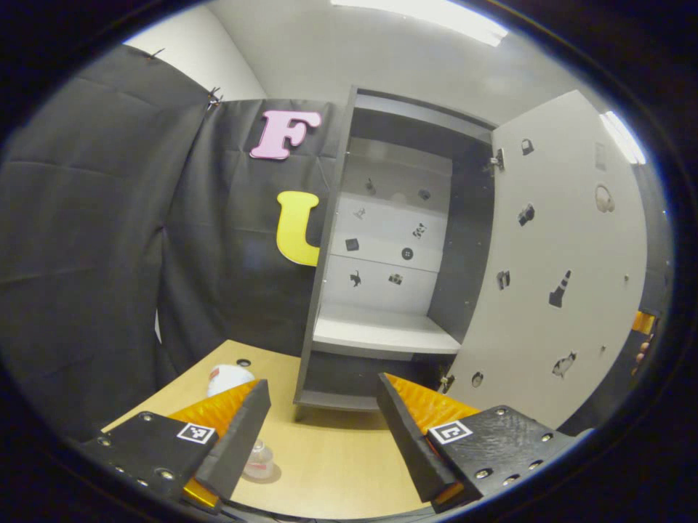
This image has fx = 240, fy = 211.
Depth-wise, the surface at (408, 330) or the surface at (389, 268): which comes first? the surface at (408, 330)
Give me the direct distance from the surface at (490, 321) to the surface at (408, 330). 9.4 in
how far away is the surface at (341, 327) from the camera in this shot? 22.2 in
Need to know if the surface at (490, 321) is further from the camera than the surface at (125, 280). no
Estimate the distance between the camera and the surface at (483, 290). 19.0 in
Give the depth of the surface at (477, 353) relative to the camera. 16.8 in
